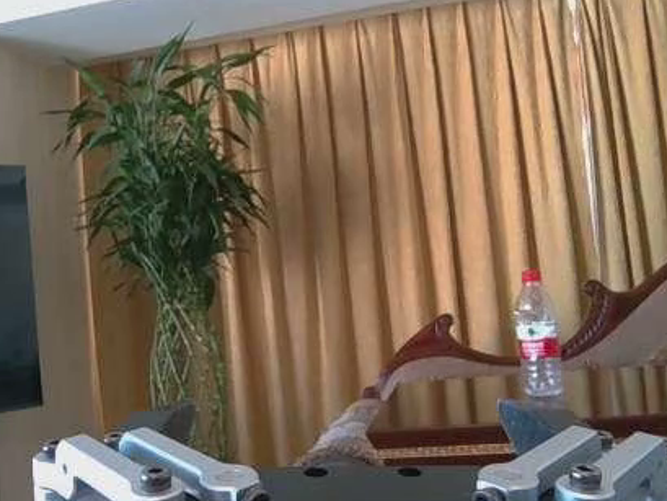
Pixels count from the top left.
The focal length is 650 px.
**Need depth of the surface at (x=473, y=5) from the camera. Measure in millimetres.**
Roughly 3060 millimetres.

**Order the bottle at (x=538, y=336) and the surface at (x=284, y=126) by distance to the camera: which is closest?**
The bottle at (x=538, y=336).

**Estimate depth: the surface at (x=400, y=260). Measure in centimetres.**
Roughly 305.0 centimetres.

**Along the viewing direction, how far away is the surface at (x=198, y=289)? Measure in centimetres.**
Roughly 253.2 centimetres.

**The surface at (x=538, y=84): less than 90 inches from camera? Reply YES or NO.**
NO.

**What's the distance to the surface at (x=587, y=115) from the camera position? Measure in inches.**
Roughly 115.9 inches.

